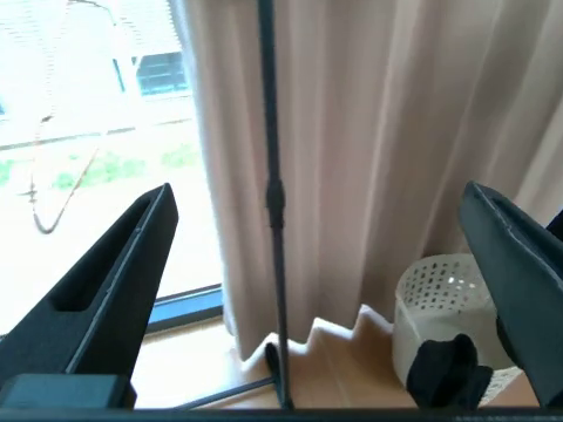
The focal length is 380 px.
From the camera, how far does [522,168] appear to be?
1.034 meters

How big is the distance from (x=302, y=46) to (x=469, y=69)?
0.363 meters

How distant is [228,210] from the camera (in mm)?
856

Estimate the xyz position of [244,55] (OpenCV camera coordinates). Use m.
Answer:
(-0.065, -0.276, 0.681)

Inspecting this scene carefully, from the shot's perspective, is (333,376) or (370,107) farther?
(333,376)

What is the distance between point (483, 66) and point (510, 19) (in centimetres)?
9.5

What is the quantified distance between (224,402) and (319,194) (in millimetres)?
714

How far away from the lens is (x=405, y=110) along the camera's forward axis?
0.828 m

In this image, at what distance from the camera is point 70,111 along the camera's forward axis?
895 millimetres

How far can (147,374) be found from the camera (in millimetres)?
1221

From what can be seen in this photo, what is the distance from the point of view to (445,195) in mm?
1000

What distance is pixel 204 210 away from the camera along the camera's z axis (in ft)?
3.884

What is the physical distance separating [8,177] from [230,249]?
59.4cm

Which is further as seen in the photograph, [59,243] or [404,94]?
[59,243]

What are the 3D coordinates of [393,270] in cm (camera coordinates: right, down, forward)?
(35.8, 18.8, 121.1)

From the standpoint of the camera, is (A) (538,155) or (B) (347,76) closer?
(B) (347,76)

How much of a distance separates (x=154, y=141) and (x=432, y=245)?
0.855 m

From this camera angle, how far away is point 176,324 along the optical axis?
134.4 cm

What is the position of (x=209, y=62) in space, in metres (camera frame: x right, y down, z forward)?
(-0.125, -0.259, 0.669)

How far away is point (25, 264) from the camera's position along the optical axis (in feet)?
3.843

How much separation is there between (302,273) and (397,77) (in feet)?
1.783
